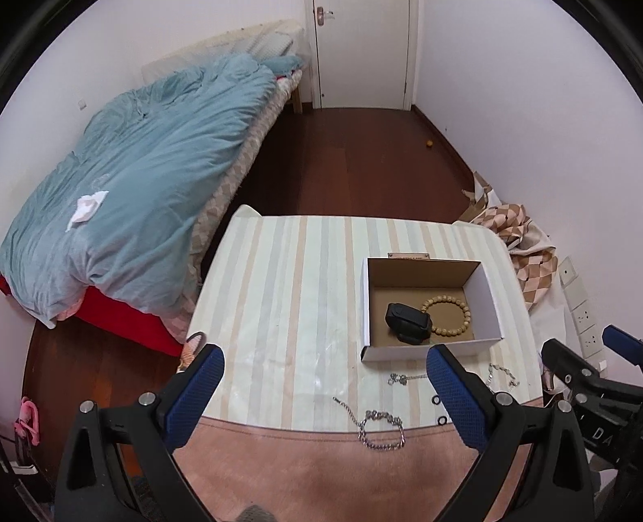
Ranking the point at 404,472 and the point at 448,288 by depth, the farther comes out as the point at 448,288.
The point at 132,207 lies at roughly 0.329 meters from the camera.
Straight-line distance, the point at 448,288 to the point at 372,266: 0.141 meters.
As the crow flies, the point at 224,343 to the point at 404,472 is 0.304 meters.
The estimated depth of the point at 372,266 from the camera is 0.333 meters.
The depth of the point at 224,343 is 0.330 meters.
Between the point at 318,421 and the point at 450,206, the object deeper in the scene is the point at 450,206.
